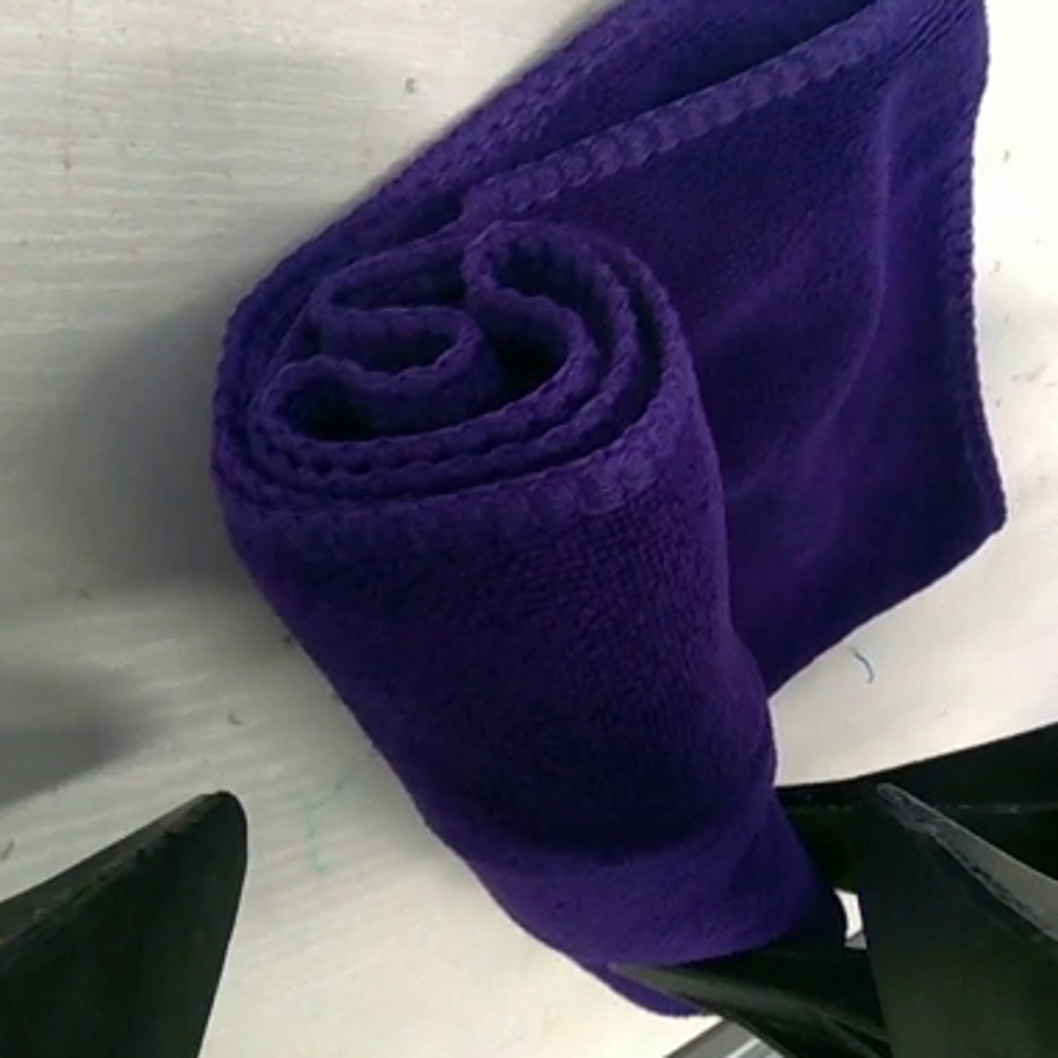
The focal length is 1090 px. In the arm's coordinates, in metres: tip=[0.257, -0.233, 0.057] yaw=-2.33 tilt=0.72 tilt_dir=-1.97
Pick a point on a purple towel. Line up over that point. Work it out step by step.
Purple towel: pixel (601, 420)
Spot straight below the gripper: (549, 804)
Offset right in the picture ≈ -0.001 m
Offset up in the picture ≈ 0.060 m
Picture right, in the arm's axes = (cos(yaw), sin(yaw)) = (cos(-2.33), sin(-2.33)) = (-0.688, -0.725)
Picture up, in the arm's axes = (-sin(yaw), cos(yaw)) = (0.725, -0.688)
Move = offset right * picture right + offset up * picture up = -0.001 * (-0.688, -0.725) + 0.060 * (0.725, -0.688) = (0.044, -0.041) m
Target = tip + move = (0.257, -0.233) + (0.044, -0.041) = (0.301, -0.274) m
Length of the move = sqrt(0.044^2 + (-0.041)^2) = 0.060 m
Lined up before the move (within 0.02 m)? 0.060 >= 0.02, so no
